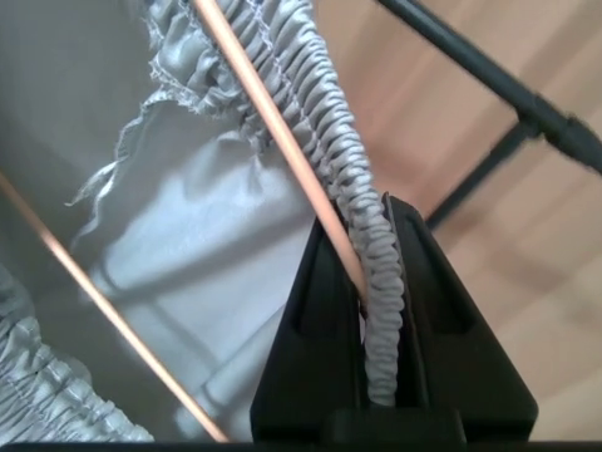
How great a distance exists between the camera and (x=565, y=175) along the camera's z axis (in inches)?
25.68

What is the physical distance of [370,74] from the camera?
65.7cm

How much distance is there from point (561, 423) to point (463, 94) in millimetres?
787

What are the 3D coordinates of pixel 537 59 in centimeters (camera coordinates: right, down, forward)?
(34.6, -24.4, 56.2)

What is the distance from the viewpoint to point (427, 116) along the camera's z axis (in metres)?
0.67

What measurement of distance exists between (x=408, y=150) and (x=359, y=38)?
205 millimetres

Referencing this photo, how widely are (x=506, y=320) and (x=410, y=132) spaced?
501 millimetres

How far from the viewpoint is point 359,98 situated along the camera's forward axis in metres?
0.69

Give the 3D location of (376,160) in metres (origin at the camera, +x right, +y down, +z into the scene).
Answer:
(0.142, -0.122, 0.745)

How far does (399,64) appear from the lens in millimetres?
634

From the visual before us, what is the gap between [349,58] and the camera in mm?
654

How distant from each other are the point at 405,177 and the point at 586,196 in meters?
0.32

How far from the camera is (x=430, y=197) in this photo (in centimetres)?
75.0

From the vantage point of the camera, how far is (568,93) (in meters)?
0.58

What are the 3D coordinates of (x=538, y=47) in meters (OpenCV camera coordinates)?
(0.342, -0.257, 0.552)

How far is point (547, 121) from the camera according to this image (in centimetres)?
34.2
